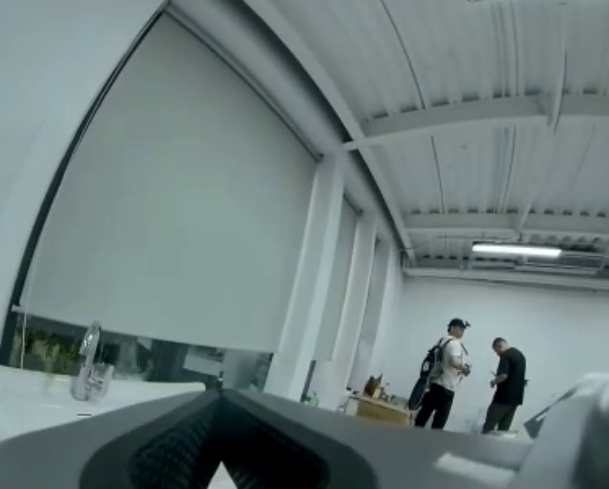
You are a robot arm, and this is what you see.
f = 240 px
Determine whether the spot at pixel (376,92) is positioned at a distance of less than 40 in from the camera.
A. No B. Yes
A

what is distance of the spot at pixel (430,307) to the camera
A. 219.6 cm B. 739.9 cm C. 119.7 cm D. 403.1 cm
D

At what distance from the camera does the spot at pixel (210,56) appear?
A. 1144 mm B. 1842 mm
A

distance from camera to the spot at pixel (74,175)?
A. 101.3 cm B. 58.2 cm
B

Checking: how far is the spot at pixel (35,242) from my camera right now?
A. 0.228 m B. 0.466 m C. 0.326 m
B

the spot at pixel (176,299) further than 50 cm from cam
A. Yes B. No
A

